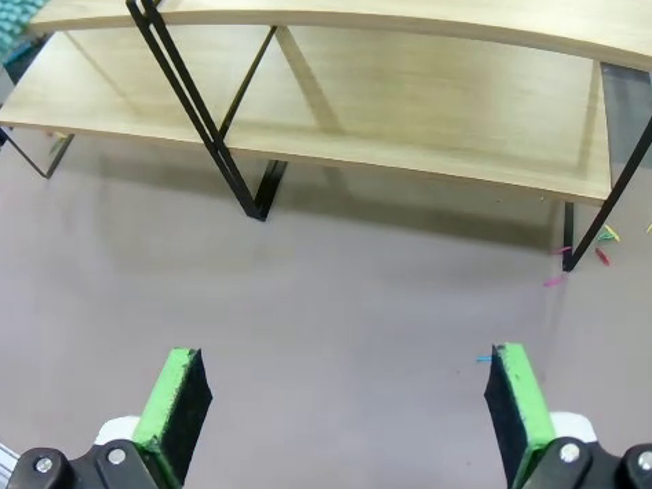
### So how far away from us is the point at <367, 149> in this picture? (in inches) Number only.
18.7

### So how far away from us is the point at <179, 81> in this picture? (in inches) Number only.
16.3

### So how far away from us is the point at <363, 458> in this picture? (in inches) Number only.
19.5

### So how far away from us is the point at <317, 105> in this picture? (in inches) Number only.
20.1

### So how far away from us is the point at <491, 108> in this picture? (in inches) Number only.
18.7

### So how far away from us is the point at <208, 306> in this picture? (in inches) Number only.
23.7

